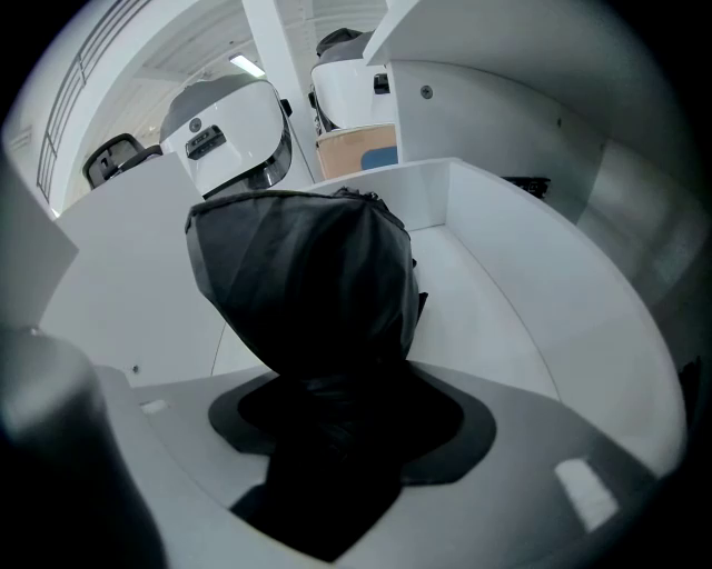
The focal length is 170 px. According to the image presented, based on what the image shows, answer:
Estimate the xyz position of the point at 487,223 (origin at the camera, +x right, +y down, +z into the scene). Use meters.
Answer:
(0.114, -0.050, 0.117)

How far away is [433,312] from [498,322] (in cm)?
5.5

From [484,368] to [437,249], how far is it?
0.406 feet

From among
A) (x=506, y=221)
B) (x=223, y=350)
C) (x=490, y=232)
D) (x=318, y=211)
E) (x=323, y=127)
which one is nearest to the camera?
(x=318, y=211)

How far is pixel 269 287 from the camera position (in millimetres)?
60

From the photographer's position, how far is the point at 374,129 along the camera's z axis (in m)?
0.31

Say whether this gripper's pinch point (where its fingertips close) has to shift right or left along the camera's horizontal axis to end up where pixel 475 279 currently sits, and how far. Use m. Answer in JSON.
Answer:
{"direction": "right", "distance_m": 0.119}

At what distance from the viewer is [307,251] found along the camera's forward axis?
0.06 m

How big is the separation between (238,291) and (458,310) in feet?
0.48

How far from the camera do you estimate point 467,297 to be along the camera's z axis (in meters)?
0.13

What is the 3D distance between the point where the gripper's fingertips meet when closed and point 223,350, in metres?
0.14

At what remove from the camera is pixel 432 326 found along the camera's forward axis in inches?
4.78

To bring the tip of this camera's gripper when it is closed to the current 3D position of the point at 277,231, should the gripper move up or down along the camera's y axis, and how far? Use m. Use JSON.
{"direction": "up", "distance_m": 0.072}

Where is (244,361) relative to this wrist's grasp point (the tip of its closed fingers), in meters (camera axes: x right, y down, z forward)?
(-0.101, 0.025, 0.033)

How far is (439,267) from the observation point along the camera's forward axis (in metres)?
0.15

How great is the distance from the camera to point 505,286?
112 millimetres

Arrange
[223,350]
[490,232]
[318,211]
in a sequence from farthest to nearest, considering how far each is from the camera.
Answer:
[223,350], [490,232], [318,211]

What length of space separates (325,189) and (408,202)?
92 millimetres

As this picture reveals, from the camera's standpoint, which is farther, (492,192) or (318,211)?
(492,192)

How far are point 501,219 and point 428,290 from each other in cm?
8.4

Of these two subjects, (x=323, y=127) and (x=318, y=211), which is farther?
(x=323, y=127)

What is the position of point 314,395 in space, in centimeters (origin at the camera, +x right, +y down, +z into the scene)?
(-2.1, 6.0, 7.8)

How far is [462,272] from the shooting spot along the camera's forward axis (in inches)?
5.66

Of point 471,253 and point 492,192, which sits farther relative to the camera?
point 471,253

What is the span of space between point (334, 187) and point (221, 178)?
2.096 feet

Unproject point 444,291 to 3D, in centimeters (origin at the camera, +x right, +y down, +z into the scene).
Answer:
(7.9, 0.8, 13.7)

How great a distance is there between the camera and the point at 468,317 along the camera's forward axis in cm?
11.7
